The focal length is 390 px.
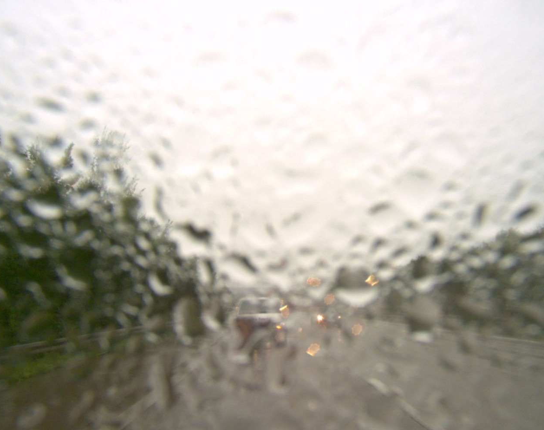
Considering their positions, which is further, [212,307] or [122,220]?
[212,307]

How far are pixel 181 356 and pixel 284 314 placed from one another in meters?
4.70

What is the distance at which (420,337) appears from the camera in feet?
35.8

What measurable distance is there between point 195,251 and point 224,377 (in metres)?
35.4

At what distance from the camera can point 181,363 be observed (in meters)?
11.0

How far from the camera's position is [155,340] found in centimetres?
1867

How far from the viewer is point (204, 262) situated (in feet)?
169

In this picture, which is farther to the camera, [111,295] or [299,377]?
[111,295]

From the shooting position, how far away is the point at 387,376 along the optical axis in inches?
309

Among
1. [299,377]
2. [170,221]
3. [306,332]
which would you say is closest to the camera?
[299,377]

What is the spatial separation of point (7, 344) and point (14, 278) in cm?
287

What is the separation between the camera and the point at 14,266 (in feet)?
47.9

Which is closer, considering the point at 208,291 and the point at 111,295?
the point at 111,295

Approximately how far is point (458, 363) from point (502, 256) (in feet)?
199

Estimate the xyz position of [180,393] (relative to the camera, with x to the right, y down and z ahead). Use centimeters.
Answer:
(-179, 343, 706)

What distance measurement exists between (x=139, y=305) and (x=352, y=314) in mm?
26267

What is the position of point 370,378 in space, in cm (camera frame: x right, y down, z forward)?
(203, 334, 763)

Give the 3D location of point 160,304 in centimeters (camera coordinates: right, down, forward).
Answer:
(-1057, 836, 3597)

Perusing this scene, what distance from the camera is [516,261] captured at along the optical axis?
191 ft

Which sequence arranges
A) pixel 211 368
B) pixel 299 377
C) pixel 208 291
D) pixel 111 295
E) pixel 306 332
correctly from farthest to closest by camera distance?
pixel 208 291 > pixel 111 295 > pixel 306 332 > pixel 211 368 > pixel 299 377

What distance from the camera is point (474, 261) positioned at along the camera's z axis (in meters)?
71.1

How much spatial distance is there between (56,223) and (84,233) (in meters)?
1.46

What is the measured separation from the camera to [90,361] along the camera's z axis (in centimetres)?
1169
